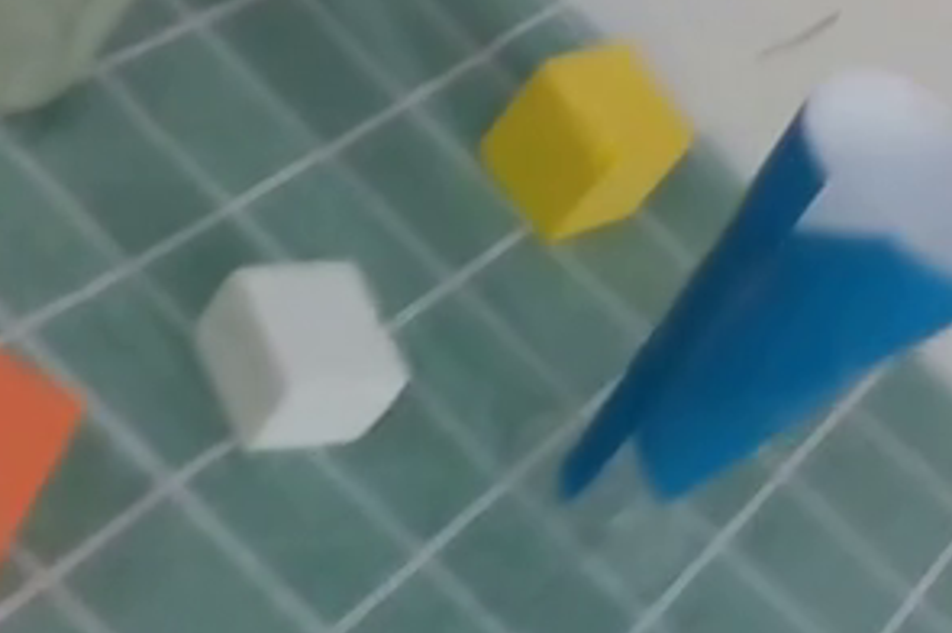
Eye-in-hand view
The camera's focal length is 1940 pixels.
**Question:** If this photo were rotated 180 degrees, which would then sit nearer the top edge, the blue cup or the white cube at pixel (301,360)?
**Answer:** The white cube.

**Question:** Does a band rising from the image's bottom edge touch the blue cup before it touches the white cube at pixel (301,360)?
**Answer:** No.

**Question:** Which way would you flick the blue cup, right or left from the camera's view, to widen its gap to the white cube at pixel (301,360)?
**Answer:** Right.

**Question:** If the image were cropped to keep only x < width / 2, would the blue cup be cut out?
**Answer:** Yes.

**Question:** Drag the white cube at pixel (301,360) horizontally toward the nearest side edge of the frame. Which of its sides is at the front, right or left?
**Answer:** Left.

